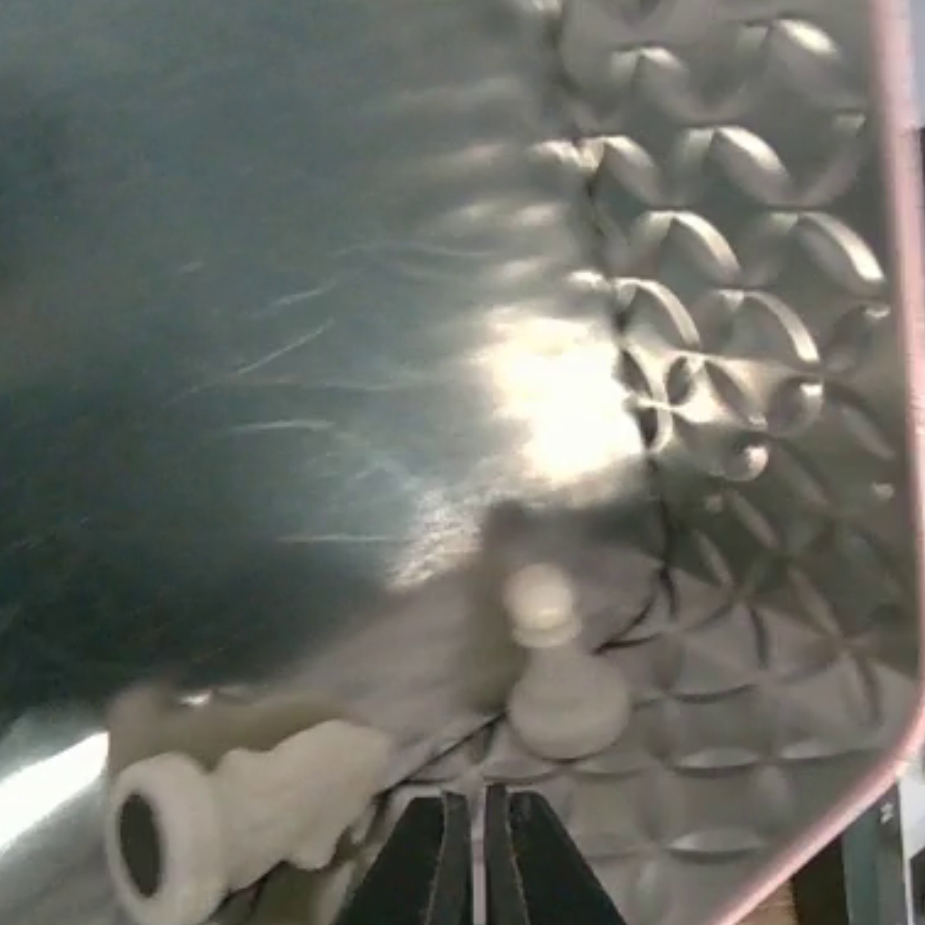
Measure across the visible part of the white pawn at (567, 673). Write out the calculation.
True size ≈ 2.6 cm
Endpoints: (563, 574), (571, 760)
Size in pixels = √((571 - 563)² + (760 - 574)²) = 186 px
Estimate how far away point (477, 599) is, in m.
0.127
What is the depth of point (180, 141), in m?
0.094
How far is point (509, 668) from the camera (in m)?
0.132
